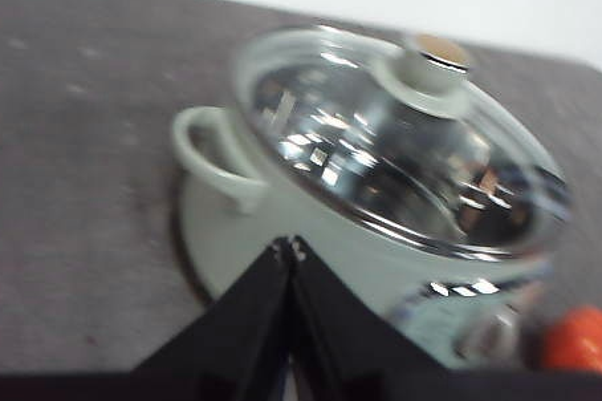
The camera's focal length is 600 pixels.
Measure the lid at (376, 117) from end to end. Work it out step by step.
True size ≈ 23.9 cm
Endpoints: (242, 50), (567, 213)
Size in pixels = sqrt((567 - 242)^2 + (213 - 50)^2) = 364 px
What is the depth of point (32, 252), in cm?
38.7
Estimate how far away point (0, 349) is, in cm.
33.0
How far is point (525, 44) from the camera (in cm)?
112.6
